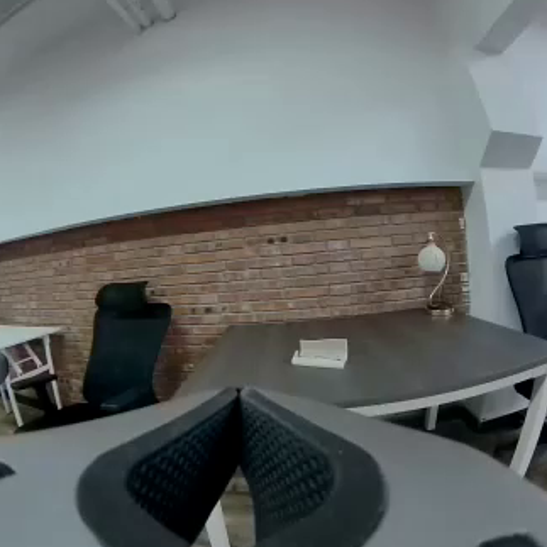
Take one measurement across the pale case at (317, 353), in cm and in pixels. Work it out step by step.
Physical size ≈ 18.3 cm
Endpoints: (293, 353), (348, 353)
Size in the image = 348 - 293 = 55 px
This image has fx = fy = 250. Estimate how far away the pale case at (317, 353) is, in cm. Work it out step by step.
Depth = focal length * physical size / size in the image = 250 * 18.3 / 55 = 83.2 cm
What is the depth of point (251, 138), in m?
1.212
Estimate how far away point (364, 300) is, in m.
1.291
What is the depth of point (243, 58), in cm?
119.9
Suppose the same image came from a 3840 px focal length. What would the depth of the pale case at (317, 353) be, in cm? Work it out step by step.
Depth = focal length * physical size / size in the image = 3840 * 18.3 / 55 = 1277.7 cm
